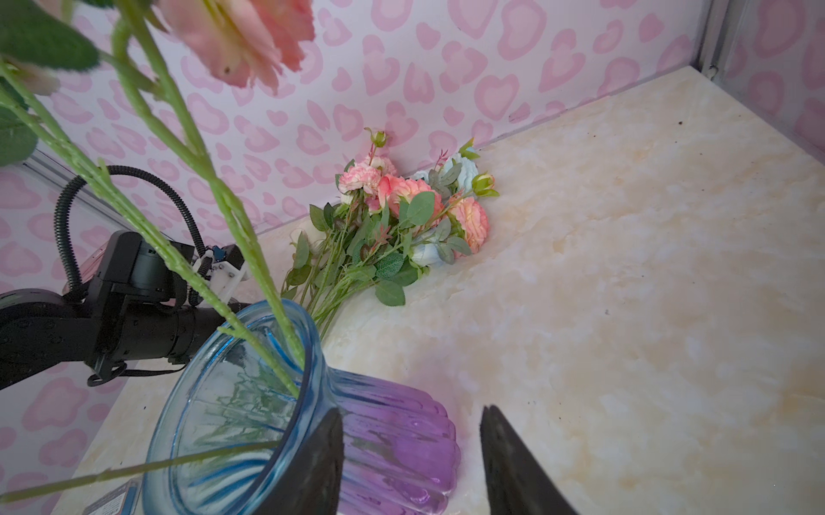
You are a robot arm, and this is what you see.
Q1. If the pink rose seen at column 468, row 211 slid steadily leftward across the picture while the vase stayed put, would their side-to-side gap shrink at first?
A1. yes

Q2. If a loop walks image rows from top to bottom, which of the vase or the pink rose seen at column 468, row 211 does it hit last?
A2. the vase

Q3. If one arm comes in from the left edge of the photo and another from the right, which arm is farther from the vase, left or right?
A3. right

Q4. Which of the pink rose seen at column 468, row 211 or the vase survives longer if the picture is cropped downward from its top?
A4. the vase

